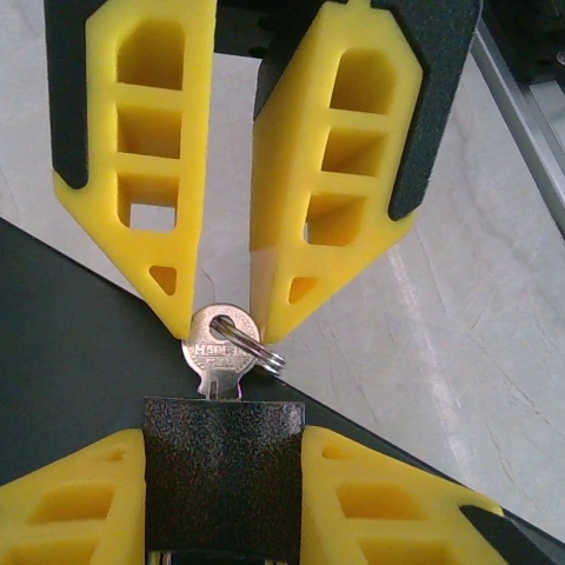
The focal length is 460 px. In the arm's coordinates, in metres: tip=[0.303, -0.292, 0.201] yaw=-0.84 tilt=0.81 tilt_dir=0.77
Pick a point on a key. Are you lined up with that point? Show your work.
Key: pixel (218, 359)
Going straight down, the gripper lands at: (224, 458)
Offset right in the picture ≈ -0.001 m
Offset up in the picture ≈ 0.018 m
Picture right, in the arm's axes = (cos(yaw), sin(yaw)) = (cos(-0.84), sin(-0.84)) = (0.667, -0.745)
Picture up, in the arm's axes = (-sin(yaw), cos(yaw)) = (0.745, 0.667)
Move = offset right · picture right + offset up · picture up = -0.001 · (0.667, -0.745) + 0.018 · (0.745, 0.667) = (0.013, 0.013) m
New position = tip + move = (0.303, -0.292) + (0.013, 0.013) = (0.316, -0.279) m
Distance to move = √(0.013² + 0.013²) = 0.018 m
Lined up (within 0.02 m)? 0.018 < 0.02, so yes
